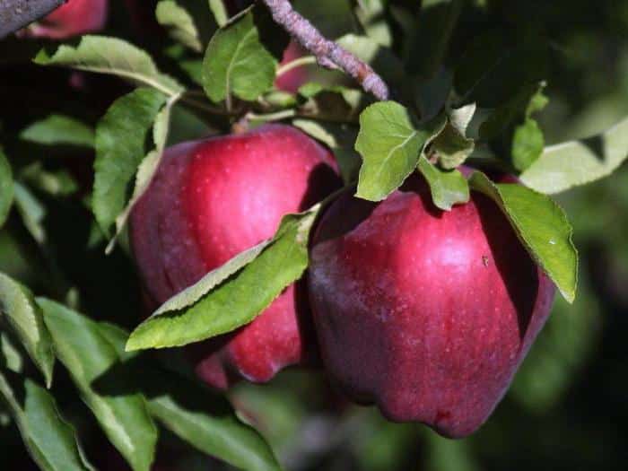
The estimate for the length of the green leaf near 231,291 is 7.5 centimeters.
